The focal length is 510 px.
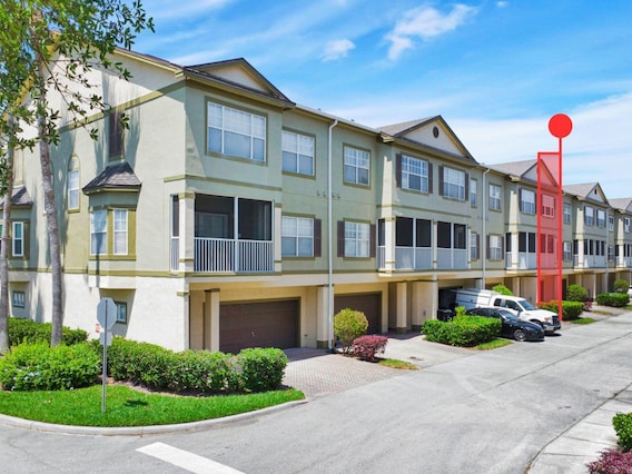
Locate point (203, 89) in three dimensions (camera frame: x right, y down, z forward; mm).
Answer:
(-3661, -4783, 16736)

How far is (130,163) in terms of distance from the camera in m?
18.5

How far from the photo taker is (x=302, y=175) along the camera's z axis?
2091cm

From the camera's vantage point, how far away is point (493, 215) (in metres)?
34.4

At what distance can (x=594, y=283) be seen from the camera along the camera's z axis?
5014 cm

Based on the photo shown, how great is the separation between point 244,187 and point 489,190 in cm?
2138

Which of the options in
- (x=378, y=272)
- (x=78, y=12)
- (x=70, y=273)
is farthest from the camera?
(x=378, y=272)

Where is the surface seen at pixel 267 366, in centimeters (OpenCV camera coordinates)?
(-137, 367, 1460)

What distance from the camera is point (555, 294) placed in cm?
4373

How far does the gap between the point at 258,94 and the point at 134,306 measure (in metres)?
8.61

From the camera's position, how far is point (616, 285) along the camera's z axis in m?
50.8

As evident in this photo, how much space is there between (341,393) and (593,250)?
4240 centimetres

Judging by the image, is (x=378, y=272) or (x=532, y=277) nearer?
(x=378, y=272)

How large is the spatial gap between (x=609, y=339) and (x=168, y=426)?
2451 centimetres

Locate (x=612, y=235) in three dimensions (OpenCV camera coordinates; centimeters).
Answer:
(3158, -18, 5454)

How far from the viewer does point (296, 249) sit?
2074 cm

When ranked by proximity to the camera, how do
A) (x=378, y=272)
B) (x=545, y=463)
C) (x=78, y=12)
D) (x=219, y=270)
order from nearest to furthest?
(x=545, y=463), (x=78, y=12), (x=219, y=270), (x=378, y=272)

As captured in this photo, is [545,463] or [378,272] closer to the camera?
[545,463]

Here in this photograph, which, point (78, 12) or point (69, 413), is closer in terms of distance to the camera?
point (69, 413)

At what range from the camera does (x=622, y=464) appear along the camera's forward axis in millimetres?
8331

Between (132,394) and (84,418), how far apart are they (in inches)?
93.3

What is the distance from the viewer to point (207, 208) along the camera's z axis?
2026 cm

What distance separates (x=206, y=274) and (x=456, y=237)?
18.8 meters
